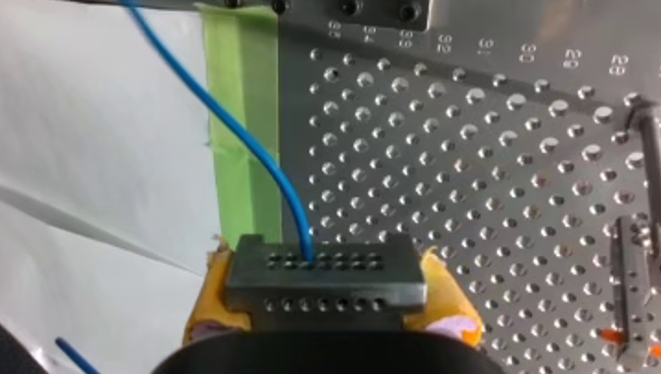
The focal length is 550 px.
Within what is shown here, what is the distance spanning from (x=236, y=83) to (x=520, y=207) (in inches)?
7.17

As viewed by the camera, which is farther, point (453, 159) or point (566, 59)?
point (453, 159)

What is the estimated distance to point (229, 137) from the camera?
363mm

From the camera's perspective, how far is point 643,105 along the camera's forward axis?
0.862 feet

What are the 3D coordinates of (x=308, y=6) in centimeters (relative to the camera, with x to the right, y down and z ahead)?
(-1.2, -9.7, 30.2)

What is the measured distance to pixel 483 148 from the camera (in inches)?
11.93

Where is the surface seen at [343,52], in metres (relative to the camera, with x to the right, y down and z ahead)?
(0.007, -0.074, 0.307)

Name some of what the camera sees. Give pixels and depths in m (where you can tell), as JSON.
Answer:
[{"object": "green tape", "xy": [240, 45], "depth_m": 0.329}, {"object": "post", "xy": [660, 166], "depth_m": 0.222}, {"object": "blue cable", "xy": [240, 137]}, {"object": "clip", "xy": [632, 275], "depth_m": 0.167}, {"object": "connector", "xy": [324, 275]}]

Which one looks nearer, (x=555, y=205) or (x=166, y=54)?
(x=555, y=205)

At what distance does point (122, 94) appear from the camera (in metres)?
0.384

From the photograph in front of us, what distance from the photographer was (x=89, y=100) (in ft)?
1.312

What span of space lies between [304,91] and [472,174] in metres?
0.107

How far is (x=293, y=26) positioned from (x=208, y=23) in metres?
0.056

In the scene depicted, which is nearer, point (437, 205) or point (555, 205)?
point (555, 205)

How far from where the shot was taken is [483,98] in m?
0.289

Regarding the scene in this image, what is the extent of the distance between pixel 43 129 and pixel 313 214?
24.0 cm

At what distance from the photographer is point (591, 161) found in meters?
0.283

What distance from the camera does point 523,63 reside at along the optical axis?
27.4 centimetres
